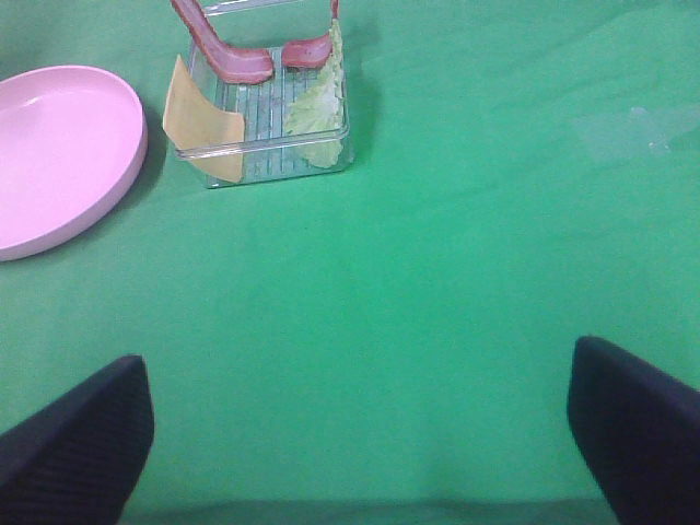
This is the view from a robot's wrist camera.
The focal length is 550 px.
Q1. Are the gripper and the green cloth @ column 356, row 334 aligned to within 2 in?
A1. no

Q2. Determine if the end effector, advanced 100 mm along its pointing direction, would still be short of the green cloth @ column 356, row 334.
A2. yes

